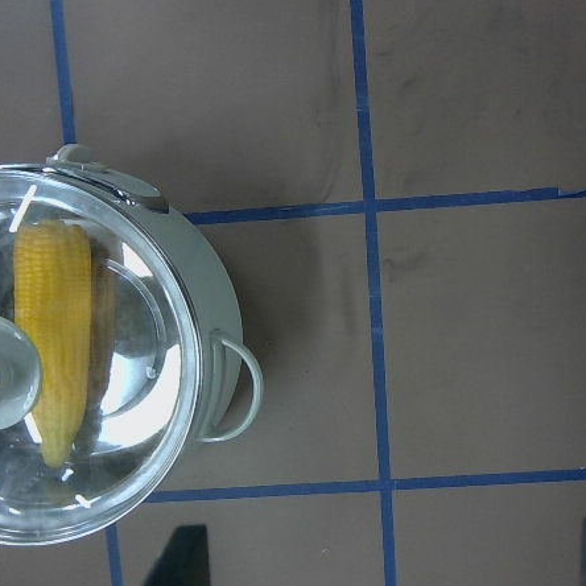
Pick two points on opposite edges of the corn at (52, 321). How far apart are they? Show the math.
True size ≈ 16.6 cm
Edge pixels: (52, 221), (52, 466)
Apparent size = 466 - 221 = 245 px
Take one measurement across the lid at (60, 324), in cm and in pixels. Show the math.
True size ≈ 24.4 cm
Edge pixels: (60, 169), (60, 540)
Apparent size = 540 - 169 = 371 px
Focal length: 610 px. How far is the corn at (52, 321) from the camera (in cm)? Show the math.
Depth = focal length * true size / apparent size = 610 * 16.6 / 245 = 41.3 cm
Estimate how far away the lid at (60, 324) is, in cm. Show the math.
Depth = focal length * true size / apparent size = 610 * 24.4 / 371 = 40.1 cm
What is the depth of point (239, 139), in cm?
49.7
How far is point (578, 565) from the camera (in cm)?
52.8
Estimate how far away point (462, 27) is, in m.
0.48
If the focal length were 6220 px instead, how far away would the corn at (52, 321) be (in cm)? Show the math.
Depth = focal length * true size / apparent size = 6220 * 16.6 / 245 = 421.4 cm
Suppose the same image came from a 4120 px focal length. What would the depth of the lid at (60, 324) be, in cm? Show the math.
Depth = focal length * true size / apparent size = 4120 * 24.4 / 371 = 271.0 cm
